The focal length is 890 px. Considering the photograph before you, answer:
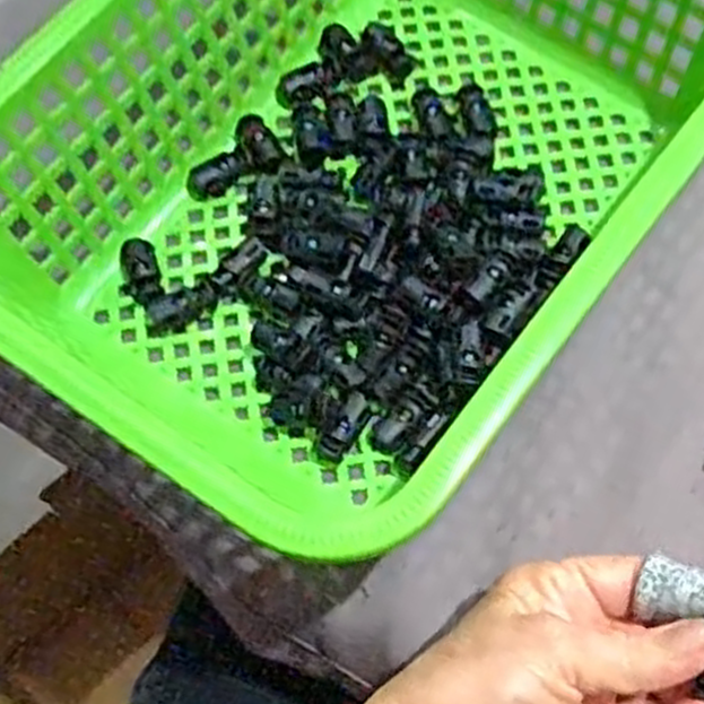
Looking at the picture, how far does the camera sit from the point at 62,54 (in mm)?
363

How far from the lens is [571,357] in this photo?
1.187 ft

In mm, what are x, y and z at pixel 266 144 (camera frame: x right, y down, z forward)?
(-34, -86, 422)

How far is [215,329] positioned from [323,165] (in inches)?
3.41

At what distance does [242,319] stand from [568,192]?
0.15m

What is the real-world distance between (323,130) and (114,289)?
0.376 feet

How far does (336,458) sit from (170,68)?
0.17 m

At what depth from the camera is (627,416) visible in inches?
13.78

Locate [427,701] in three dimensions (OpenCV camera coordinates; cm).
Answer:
(2.3, 10.6, 25.5)

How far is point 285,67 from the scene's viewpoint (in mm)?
439

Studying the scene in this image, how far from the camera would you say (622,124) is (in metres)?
0.42

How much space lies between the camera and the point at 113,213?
40.2 centimetres

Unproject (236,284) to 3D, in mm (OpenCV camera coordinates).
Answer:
(-46, -25, 393)

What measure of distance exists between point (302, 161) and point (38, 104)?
106 mm

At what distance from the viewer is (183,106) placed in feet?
1.35

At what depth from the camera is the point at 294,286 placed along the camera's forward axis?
383 millimetres

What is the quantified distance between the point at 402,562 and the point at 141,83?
0.710 ft

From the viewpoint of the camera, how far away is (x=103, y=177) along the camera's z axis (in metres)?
0.39
